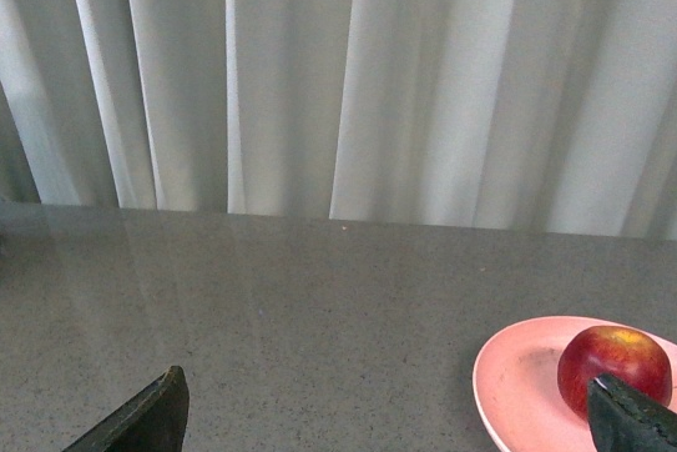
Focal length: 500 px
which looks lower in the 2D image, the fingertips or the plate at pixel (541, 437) the plate at pixel (541, 437)
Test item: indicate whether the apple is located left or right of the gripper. right
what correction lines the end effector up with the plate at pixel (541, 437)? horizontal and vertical right: 15.2 centimetres, down: 22.9 centimetres
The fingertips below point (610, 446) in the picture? no
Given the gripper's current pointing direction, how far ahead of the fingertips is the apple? 21.6 centimetres
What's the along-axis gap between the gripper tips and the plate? 19.8 centimetres
